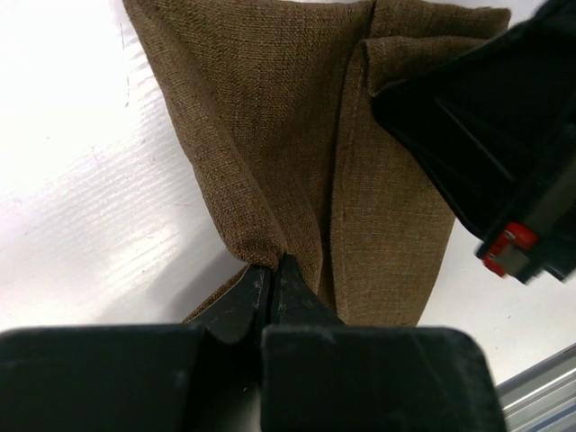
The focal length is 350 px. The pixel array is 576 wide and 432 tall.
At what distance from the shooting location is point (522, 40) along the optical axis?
0.309 ft

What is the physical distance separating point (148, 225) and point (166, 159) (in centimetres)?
3.6

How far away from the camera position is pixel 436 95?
12.9cm

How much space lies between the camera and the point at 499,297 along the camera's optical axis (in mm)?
256

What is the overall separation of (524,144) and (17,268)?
21.8cm

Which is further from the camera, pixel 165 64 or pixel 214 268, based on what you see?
pixel 214 268

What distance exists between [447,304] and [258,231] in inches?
6.95

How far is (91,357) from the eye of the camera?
0.106 feet

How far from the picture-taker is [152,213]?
0.173 m

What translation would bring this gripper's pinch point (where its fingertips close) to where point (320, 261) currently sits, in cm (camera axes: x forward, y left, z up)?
(2.6, -2.1, -0.4)

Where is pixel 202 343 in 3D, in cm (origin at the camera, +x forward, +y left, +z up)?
(3.9, 1.0, -1.4)

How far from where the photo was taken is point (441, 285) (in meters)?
0.237

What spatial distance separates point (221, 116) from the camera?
14.8 centimetres

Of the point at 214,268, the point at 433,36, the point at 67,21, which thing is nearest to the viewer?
the point at 67,21

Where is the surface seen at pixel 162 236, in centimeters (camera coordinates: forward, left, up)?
(17.9, 6.5, -0.8)

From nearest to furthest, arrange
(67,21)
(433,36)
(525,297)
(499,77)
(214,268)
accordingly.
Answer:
(499,77), (67,21), (433,36), (214,268), (525,297)

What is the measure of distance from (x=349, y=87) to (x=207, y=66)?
2.44 inches

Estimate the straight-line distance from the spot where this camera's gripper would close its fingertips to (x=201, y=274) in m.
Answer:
0.063

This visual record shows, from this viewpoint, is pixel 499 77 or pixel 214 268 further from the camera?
pixel 214 268

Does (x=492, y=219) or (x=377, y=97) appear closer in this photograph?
(x=492, y=219)

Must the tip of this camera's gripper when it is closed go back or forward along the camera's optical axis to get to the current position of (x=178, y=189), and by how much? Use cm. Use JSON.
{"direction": "forward", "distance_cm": 2.1}

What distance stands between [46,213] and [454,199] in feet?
0.578

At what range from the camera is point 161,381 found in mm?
31

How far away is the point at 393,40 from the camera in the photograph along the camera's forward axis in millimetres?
147

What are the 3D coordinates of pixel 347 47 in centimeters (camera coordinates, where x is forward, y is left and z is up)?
(15.0, -2.5, 7.5)

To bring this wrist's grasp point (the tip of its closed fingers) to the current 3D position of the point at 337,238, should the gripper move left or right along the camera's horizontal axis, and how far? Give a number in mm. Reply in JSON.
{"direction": "right", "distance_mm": 30}

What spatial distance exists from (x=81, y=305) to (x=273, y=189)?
122mm
